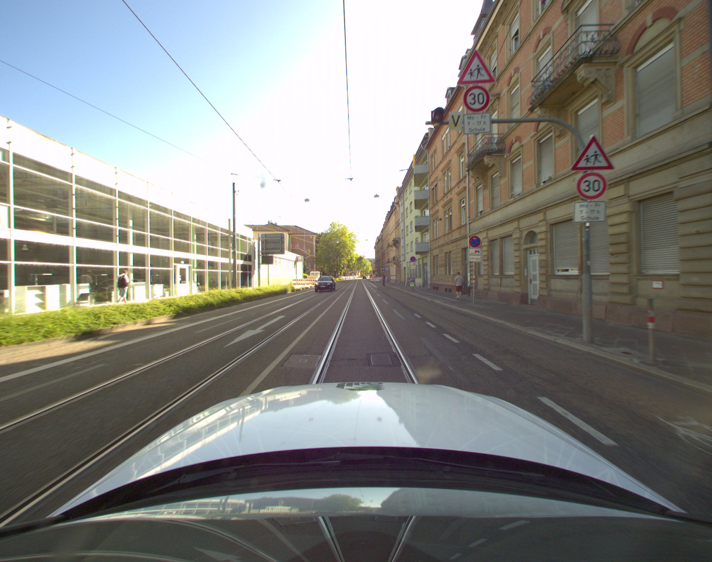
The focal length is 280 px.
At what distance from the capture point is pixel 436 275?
90.5ft

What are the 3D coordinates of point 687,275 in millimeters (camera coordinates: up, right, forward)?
(137, 7524, 6436)

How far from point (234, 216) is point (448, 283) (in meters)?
21.0

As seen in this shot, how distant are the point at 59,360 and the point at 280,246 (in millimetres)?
30314

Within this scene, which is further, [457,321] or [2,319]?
[457,321]

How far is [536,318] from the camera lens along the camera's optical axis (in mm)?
9324

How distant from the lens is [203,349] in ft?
19.5

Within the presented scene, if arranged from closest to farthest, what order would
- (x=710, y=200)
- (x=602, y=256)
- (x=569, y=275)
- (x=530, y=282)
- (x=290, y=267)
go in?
1. (x=710, y=200)
2. (x=602, y=256)
3. (x=569, y=275)
4. (x=530, y=282)
5. (x=290, y=267)

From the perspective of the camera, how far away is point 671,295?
6.90 metres

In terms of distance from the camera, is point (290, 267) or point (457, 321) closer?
point (457, 321)

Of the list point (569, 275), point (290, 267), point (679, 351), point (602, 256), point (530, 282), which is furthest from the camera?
point (290, 267)

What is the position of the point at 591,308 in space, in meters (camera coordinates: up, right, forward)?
(-0.85, 7.53, 9.07)

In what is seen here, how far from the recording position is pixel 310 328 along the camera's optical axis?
817 cm

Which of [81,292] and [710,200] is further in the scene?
[81,292]

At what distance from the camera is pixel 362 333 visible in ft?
24.8

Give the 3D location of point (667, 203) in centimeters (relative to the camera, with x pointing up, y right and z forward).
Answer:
(193, 781, 707)

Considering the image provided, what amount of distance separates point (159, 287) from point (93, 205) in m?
7.29

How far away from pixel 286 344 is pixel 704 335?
29.5 feet

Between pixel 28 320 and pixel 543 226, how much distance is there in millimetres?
16166

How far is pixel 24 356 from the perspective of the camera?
18.2 feet

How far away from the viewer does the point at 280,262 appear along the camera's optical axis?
4519 centimetres

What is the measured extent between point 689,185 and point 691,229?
1004 millimetres

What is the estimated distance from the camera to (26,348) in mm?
6205
